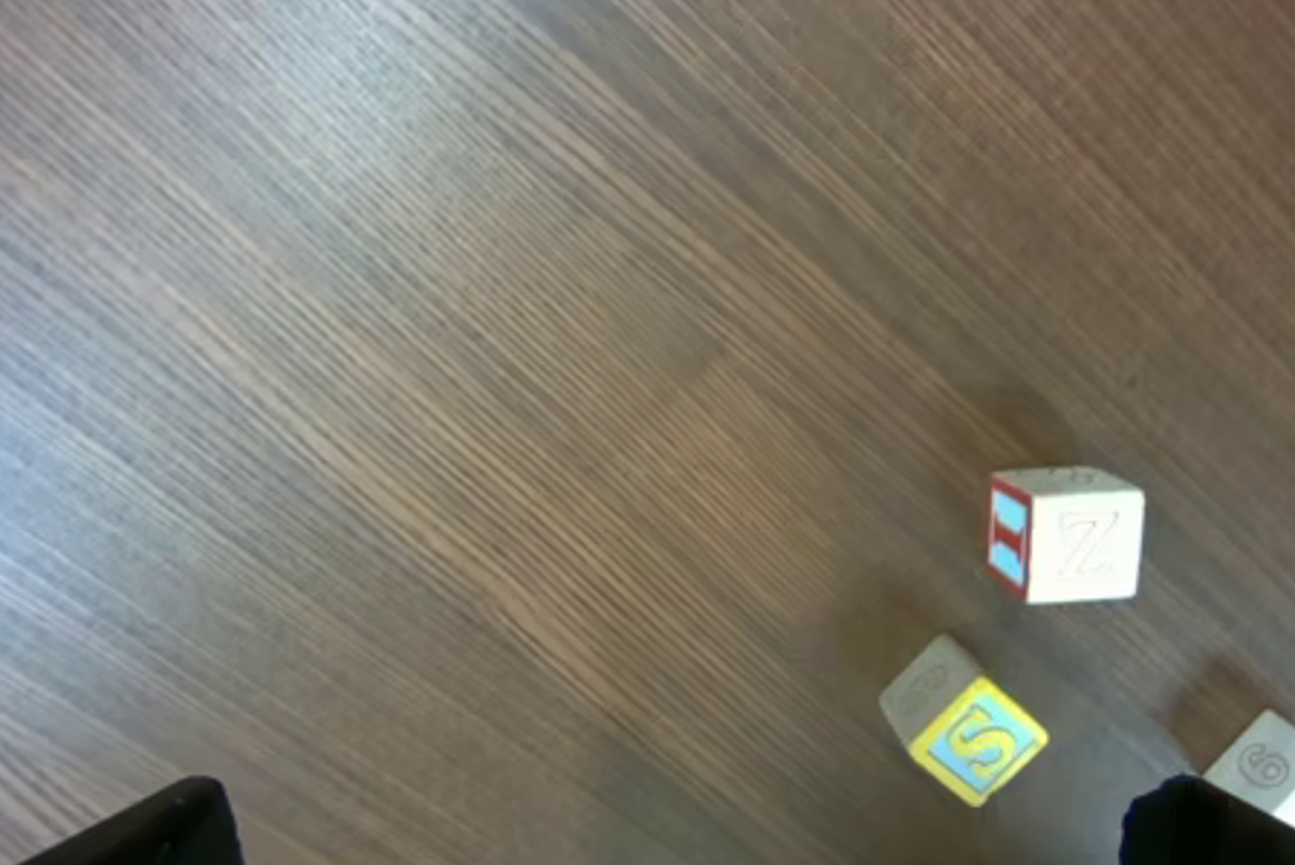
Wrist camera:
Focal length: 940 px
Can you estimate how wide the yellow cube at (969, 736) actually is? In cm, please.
4.0 cm
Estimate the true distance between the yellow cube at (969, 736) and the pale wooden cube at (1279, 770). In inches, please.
4.0 in
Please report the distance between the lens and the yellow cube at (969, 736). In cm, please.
25.4 cm
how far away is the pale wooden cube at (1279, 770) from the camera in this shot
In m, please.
0.275 m
